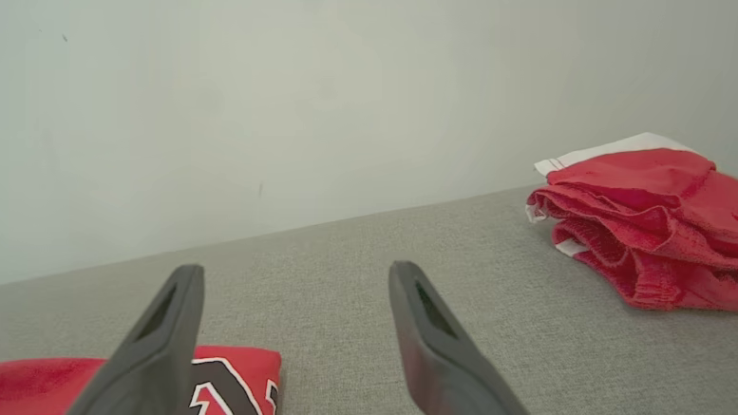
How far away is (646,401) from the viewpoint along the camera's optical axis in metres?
0.23

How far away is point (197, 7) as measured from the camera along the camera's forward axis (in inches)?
22.21

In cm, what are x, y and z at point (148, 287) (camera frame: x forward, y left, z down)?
(39.7, 20.0, 7.1)

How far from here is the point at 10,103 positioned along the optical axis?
1.924 feet

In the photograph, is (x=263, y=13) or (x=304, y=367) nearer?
(x=304, y=367)

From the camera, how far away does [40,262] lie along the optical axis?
0.66m

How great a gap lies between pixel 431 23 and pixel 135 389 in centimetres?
57.8

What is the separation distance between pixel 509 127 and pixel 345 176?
0.705 feet

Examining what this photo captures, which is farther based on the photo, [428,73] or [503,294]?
[428,73]

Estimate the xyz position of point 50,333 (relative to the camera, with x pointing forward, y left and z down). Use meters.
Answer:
(0.340, 0.258, 0.100)

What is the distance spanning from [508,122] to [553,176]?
0.27 m

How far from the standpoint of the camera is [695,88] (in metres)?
0.62

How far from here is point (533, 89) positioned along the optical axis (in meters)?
0.61

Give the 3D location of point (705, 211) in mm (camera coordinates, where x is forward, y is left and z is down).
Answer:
(272, -179, 3)

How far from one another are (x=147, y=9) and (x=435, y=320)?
0.60 m

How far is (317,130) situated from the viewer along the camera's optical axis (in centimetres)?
61.8

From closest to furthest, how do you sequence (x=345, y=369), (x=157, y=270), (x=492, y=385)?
(x=492, y=385)
(x=345, y=369)
(x=157, y=270)

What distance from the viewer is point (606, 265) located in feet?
1.01

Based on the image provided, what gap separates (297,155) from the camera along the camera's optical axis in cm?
62.8

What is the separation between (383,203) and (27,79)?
497 millimetres

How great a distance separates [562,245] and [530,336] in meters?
0.10

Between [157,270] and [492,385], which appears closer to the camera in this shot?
[492,385]

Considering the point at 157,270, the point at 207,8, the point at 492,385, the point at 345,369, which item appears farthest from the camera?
the point at 207,8
